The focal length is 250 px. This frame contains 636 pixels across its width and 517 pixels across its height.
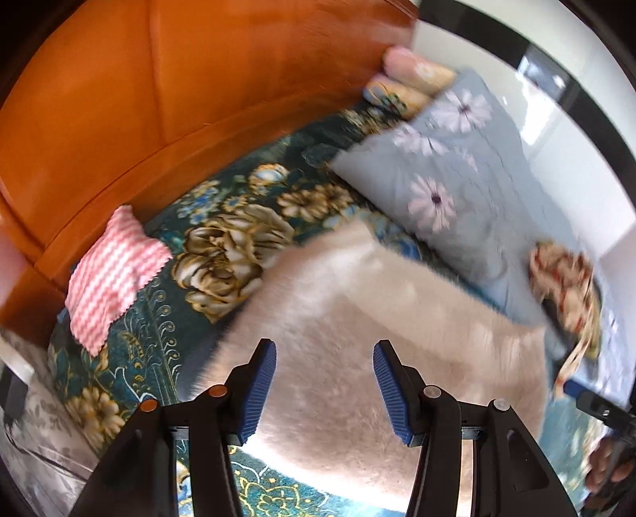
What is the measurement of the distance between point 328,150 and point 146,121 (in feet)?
1.485

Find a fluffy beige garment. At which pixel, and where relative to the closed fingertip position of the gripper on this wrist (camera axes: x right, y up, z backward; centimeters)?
(377, 318), offset (4.9, -0.1, -7.5)

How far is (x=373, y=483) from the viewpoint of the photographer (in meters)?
0.131

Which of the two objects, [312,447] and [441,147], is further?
[441,147]

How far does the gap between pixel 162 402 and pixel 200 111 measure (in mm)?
480

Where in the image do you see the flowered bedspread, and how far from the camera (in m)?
(222, 239), 0.396 m

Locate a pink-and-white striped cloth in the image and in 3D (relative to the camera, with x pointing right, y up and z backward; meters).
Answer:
(115,270), at (-0.323, 0.011, -0.282)

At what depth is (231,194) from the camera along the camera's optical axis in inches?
17.74

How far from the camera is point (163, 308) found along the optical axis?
31.2cm

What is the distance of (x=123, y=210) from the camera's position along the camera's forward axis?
0.303 meters

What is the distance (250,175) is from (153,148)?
22.9 cm

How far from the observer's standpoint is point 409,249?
0.467 meters

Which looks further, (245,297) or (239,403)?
(245,297)

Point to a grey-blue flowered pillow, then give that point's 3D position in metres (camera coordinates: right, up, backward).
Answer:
(457, 179), at (0.369, 0.265, -0.548)

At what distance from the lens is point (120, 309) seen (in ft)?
0.929

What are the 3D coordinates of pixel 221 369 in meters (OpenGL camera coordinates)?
(-0.069, -0.064, -0.151)

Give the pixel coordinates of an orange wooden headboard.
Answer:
(178, 98)

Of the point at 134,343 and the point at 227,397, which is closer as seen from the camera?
the point at 227,397

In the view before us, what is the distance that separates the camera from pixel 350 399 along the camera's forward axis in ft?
0.530

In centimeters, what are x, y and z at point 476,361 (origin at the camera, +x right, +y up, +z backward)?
(15.3, -8.3, -19.4)

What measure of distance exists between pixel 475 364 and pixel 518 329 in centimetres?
11.2

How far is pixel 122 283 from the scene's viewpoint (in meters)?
0.287
